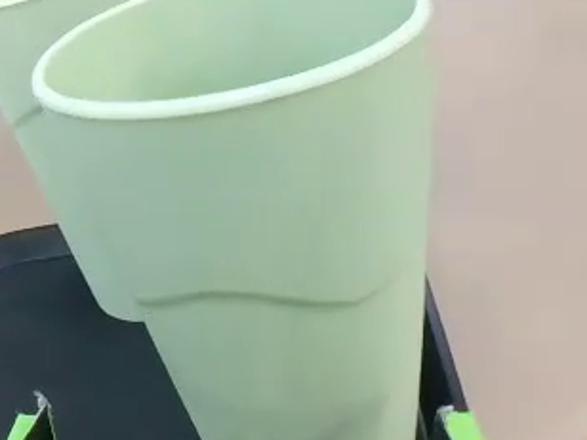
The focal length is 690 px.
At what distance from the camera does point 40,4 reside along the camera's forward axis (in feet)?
0.697

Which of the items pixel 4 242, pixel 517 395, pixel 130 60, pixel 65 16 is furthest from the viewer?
pixel 4 242

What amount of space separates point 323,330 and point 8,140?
0.449 meters

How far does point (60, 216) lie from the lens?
287mm

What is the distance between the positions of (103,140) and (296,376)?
0.069 metres

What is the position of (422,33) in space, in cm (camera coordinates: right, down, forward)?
(2.5, -3.5, 12.7)

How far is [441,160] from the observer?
0.391 metres

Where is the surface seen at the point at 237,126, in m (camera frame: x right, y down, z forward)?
(-0.009, -0.015, 0.112)

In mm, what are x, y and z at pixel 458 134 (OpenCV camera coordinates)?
(101, -52, 414)

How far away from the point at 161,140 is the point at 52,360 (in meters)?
0.214

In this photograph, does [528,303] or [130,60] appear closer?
[130,60]

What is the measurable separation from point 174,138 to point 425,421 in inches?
6.57

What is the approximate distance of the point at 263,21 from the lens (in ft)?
0.590

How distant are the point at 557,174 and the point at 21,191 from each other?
33.6 centimetres

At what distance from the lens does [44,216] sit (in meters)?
0.405

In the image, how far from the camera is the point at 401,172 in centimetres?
13.4

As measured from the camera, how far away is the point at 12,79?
0.770 ft

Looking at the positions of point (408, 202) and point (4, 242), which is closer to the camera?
point (408, 202)

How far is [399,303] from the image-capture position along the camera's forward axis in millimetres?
156

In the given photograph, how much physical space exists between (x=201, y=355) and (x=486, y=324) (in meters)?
0.162

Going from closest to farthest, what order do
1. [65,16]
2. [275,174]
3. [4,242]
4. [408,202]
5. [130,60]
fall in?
[275,174] → [408,202] → [130,60] → [65,16] → [4,242]

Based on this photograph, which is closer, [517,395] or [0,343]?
[517,395]

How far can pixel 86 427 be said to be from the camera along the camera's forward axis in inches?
10.16
